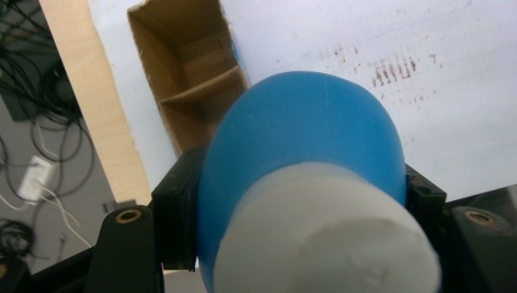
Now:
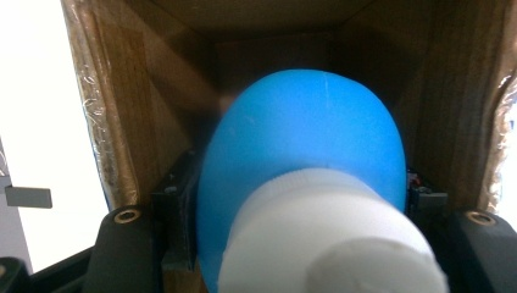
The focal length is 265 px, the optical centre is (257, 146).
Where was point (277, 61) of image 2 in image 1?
[228, 102]
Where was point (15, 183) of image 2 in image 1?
[117, 200]
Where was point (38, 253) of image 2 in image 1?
hidden
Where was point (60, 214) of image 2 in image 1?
hidden
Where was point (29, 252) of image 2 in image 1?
hidden
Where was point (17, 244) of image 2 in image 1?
hidden
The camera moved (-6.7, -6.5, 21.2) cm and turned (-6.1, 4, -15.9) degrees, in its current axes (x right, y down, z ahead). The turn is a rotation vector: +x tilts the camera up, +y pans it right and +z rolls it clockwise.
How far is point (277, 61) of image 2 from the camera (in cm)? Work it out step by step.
Match in image 1: (228, 102)
Lens distortion: small
Without the rotation = (228, 102) rotated by (6.1, -4, 15.9) degrees = (226, 63)
Parallax in x = 226 - 277 = -51 px
Pixels from centre = 226 - 257 = -31 px
Depth = (focal length * move right - pixels from centre * move ahead) / parallax = (265 * (-6.7) - (-31) * 21.2) / (-51) = (-1775.5 - (-657.2)) / (-51) = -1118.3 / (-51) = 21.9 cm
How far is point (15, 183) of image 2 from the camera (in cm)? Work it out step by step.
Match in image 1: (117, 200)
Lens distortion: small
Without the rotation = (117, 200) rotated by (6.1, -4, 15.9) degrees = (88, 129)
Parallax in x = 88 - 15 = 73 px
Pixels from centre = 88 - 257 = -169 px
Depth = (focal length * move right - pixels from centre * move ahead) / parallax = (265 * (-6.7) - (-169) * 21.2) / 73 = (-1775.5 - (-3582.8)) / 73 = 1807.3 / 73 = 24.8 cm
